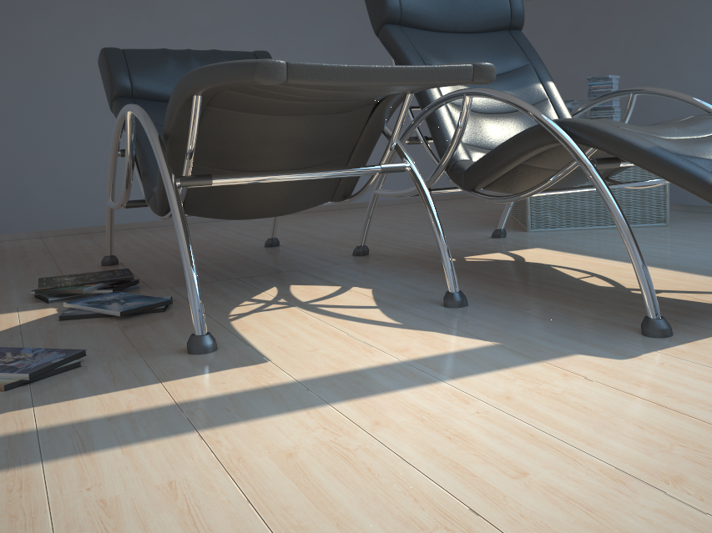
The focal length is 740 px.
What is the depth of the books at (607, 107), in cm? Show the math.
Opposite edges: (603, 75), (603, 119)
Real size ≈ 23.6 cm
Size in pixels = 119 - 75 = 44 px
Depth = focal length × real size / size in pixels = 740 × 23.6 / 44 = 396.9 cm
